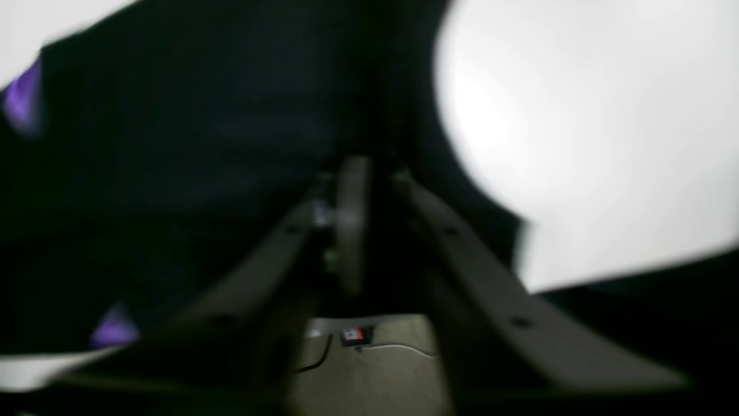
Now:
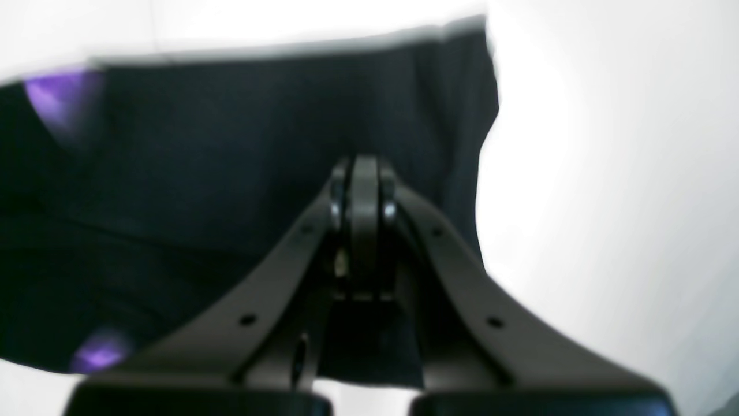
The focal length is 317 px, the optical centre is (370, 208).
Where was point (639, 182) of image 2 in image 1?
out of view
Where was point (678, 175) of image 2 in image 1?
out of view
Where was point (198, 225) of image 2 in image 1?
[141, 18]
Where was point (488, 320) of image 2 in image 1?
on the gripper
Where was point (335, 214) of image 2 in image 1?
on the gripper
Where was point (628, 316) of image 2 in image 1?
[695, 18]
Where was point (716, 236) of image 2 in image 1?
out of view
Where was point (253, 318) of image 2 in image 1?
on the gripper
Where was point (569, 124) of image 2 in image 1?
out of view
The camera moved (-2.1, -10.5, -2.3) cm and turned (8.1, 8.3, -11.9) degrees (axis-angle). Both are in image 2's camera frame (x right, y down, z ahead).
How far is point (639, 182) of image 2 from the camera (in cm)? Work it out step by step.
Match in image 1: out of view, so can't triangulate
Estimated depth ≈ 19.2 cm
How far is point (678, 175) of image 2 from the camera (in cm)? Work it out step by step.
Match in image 1: out of view, so can't triangulate
Estimated depth ≈ 19.2 cm
